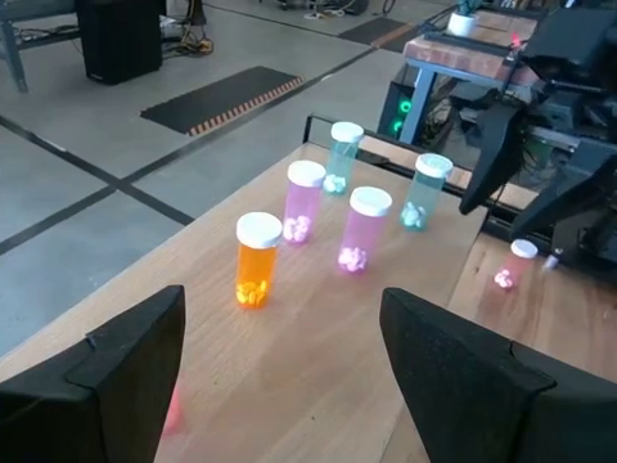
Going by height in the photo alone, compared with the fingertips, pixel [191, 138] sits higher.
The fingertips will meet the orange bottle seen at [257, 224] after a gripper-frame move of 8 mm left, 22 mm down and 134 mm forward.
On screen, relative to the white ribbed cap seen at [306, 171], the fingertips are lower.
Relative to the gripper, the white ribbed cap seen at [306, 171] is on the right.
